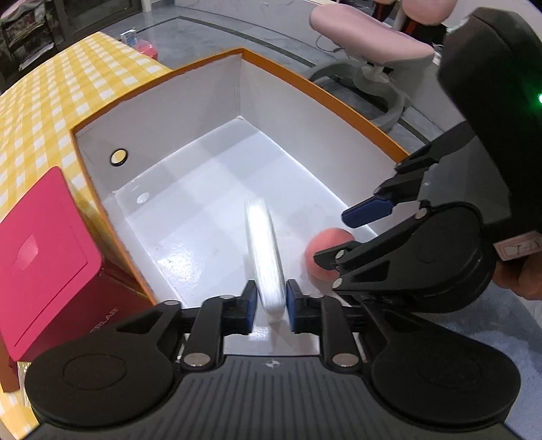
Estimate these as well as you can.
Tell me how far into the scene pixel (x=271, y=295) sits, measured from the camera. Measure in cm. about 12.2 centimetres
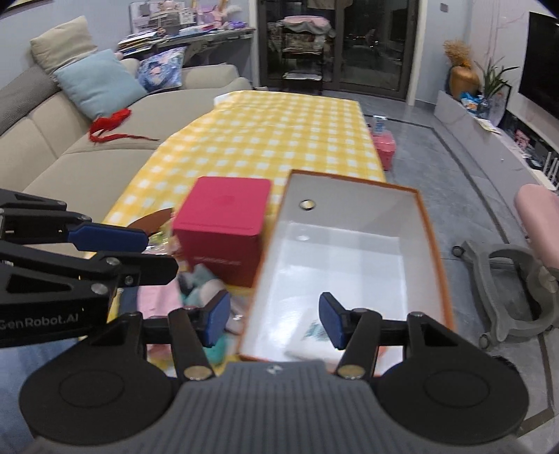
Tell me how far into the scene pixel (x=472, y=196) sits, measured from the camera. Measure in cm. about 118.6 centimetres
